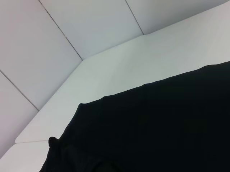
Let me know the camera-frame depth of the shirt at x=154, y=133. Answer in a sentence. That's 45.4 cm.
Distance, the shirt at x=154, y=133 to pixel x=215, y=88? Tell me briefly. Somewhere around 16.0 cm.
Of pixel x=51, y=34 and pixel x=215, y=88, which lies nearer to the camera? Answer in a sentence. Pixel x=215, y=88 is closer.
